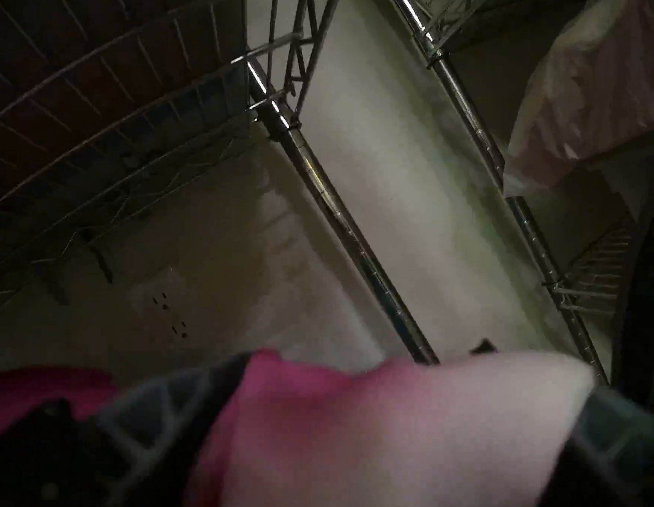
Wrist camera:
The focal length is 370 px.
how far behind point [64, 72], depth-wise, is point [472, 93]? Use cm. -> ~35.7 centimeters.
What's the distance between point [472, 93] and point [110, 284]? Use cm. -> ~55.2 centimeters.
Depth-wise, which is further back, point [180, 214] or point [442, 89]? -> Point [442, 89].
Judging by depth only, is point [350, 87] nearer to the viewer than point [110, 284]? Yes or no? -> No.
